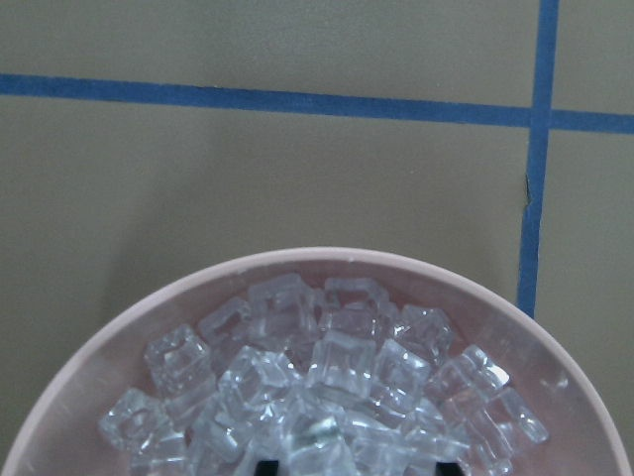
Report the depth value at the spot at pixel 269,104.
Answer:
About 22.6 cm.
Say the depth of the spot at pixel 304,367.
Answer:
About 18.4 cm.
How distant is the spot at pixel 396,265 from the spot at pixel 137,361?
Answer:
About 10.9 cm.
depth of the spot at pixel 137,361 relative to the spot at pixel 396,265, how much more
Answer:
About 4.0 cm.
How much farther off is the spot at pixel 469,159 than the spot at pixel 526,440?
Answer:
About 5.0 cm.
